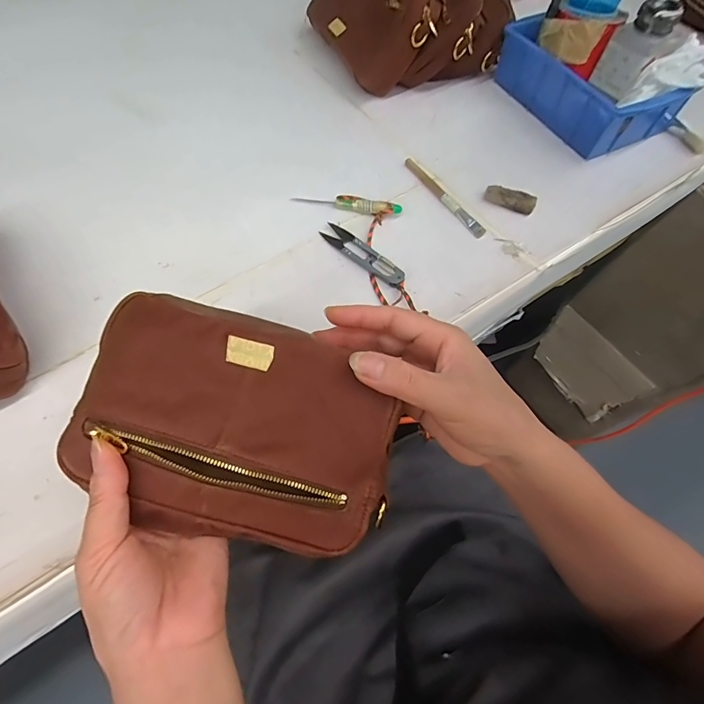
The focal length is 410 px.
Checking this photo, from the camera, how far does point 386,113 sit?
1.719 feet

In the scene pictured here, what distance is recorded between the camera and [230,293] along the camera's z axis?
1.252 ft

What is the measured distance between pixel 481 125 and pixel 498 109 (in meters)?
0.039

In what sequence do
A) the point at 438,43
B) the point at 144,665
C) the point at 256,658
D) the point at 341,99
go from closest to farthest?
the point at 144,665 → the point at 256,658 → the point at 438,43 → the point at 341,99

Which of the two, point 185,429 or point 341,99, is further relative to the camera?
point 341,99

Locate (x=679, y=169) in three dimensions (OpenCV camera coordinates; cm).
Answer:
(37.5, -20.9, 46.8)

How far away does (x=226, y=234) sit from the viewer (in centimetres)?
42.3

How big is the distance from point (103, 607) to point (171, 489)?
2.32 inches

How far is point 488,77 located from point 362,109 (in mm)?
183

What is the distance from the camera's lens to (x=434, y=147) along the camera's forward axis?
0.486 meters

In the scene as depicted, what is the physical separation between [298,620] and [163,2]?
1103 mm

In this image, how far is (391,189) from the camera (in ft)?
1.488

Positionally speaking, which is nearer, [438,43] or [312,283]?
[312,283]

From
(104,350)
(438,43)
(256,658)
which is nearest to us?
(104,350)

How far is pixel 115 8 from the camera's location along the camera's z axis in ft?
2.590

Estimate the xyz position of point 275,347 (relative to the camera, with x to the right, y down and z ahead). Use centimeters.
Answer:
(-4.5, -0.3, 24.0)

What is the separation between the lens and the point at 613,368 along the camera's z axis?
0.812m

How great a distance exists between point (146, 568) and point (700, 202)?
74.3 cm

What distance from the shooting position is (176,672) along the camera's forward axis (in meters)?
0.198

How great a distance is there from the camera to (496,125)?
0.507 metres

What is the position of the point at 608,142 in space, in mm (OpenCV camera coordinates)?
(293, -239, 466)

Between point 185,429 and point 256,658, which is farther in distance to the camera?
point 256,658

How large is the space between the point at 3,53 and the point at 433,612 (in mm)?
1009
